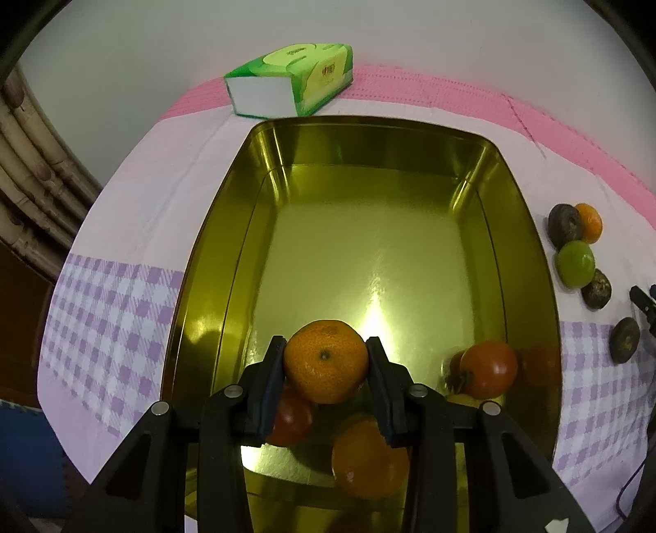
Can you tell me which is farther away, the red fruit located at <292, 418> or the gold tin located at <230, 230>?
The gold tin.
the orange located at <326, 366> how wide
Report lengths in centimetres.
3.5 cm.
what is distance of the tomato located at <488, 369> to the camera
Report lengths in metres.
0.097 m.
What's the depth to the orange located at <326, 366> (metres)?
0.096 m.
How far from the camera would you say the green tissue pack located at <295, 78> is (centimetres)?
17.9 cm.
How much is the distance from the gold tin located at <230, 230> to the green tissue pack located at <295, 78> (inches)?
6.4 in.
